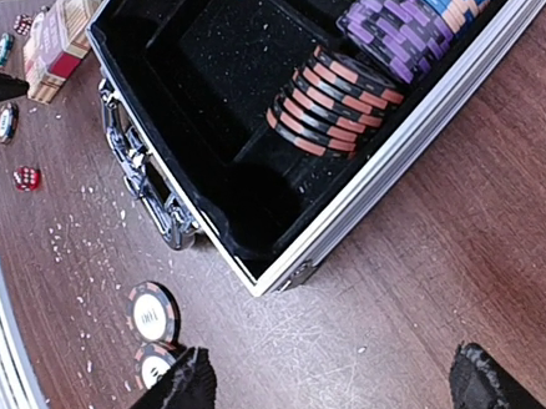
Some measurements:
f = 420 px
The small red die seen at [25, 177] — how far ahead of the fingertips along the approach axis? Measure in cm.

18.1 cm

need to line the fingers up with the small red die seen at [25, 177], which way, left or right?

left

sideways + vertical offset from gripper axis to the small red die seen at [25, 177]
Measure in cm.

24.3 cm to the left / 5.0 cm down

